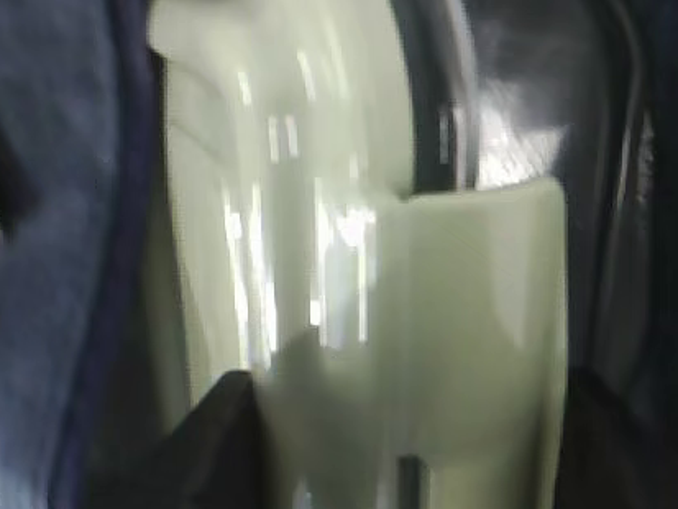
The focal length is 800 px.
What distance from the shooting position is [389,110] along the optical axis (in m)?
0.087

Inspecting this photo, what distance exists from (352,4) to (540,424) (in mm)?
54

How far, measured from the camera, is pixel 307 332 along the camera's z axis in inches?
3.79

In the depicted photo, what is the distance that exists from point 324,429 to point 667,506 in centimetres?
4.0

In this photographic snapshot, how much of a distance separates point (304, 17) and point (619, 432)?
6.0cm

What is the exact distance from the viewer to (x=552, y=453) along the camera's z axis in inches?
4.05

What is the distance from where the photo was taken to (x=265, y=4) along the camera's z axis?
3.72 inches

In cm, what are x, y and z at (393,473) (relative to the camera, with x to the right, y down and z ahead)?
(0.6, 2.6, 9.5)

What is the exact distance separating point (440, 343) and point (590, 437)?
0.073 ft

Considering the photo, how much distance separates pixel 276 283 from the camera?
3.87 inches

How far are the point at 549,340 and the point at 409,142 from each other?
0.029 meters

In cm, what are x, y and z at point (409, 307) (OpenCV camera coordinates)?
(0.8, 0.6, 8.8)

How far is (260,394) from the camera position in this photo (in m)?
0.108

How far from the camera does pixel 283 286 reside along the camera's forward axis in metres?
0.098

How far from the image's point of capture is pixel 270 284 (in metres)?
0.100

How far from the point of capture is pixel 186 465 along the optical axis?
90 millimetres

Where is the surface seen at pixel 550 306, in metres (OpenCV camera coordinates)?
(0.025, 0.006, 0.092)
